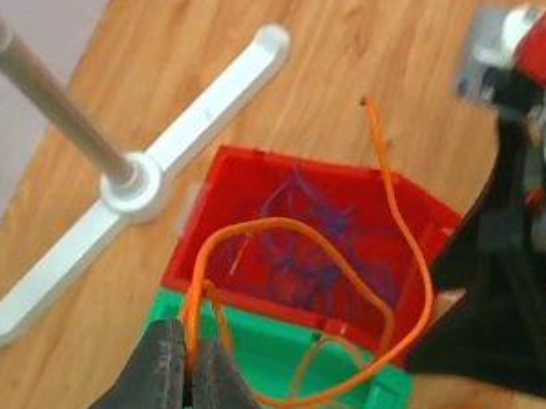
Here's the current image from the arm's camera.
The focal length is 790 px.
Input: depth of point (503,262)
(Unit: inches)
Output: Approximately 13.0 in.
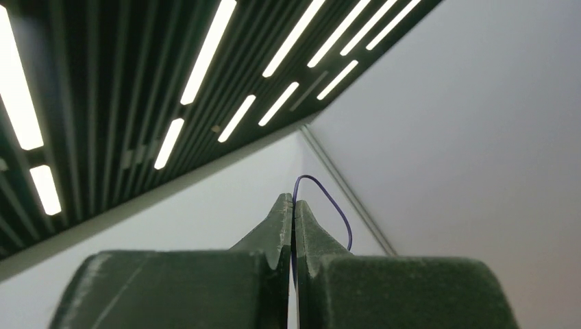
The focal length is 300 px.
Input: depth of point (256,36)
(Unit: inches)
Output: Approximately 69.8 in.
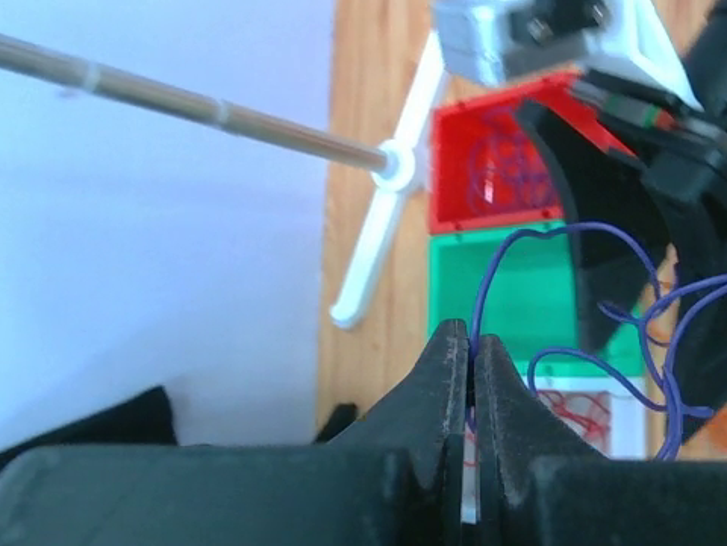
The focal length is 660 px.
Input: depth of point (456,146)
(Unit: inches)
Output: Approximately 24.1 in.
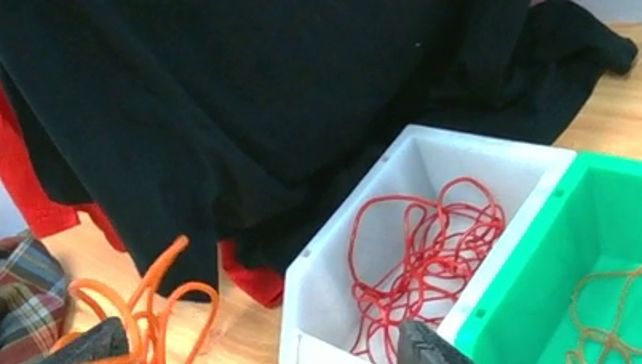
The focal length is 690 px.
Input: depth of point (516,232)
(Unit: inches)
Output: Approximately 14.8 in.
